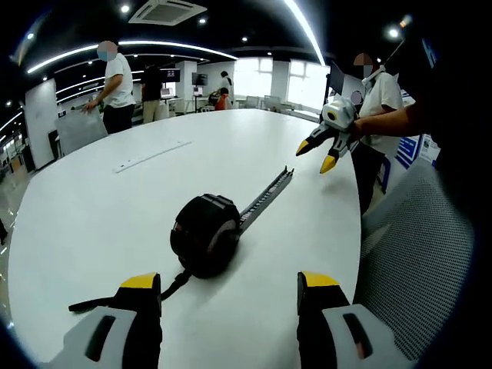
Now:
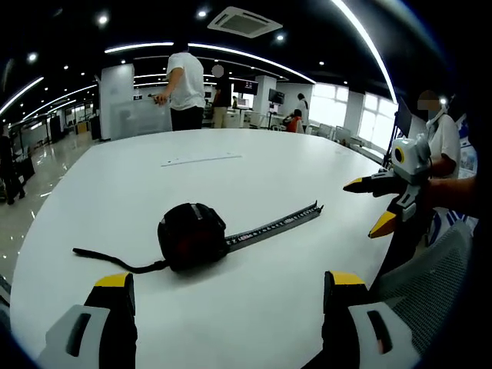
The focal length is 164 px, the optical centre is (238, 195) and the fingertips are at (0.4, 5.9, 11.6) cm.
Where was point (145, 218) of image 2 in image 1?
[125, 233]
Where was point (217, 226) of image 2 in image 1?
[236, 210]
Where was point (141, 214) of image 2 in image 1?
[118, 230]
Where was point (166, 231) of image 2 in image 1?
[188, 236]
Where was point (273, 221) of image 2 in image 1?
[258, 193]
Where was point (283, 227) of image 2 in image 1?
[271, 197]
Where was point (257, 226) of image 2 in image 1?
[248, 202]
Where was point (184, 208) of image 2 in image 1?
[199, 203]
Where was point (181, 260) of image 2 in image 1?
[209, 262]
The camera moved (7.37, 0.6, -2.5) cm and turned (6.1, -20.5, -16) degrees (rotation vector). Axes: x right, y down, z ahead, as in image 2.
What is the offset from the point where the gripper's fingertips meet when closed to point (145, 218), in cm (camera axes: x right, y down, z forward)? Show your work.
Same point in image 1: (125, 233)
Lens distortion: too large to triangulate
Estimated depth ≈ 27.3 cm
Right of the camera ≈ -17.5 cm
Down from the camera ≈ 4.4 cm
From the fingertips = (right, down, depth) − fingertips = (-17.5, 4.4, 27.3) − (0.4, 5.9, 11.6) = (-17.9, -1.5, 15.7) cm
Between the fingers? no
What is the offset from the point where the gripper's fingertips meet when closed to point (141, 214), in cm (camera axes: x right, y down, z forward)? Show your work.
Same point in image 1: (118, 230)
Lens distortion: too large to triangulate
Estimated depth ≈ 28.3 cm
Right of the camera ≈ -19.1 cm
Down from the camera ≈ 3.7 cm
From the fingertips = (right, down, depth) − fingertips = (-19.1, 3.7, 28.3) − (0.4, 5.9, 11.6) = (-19.5, -2.2, 16.7) cm
Between the fingers? no
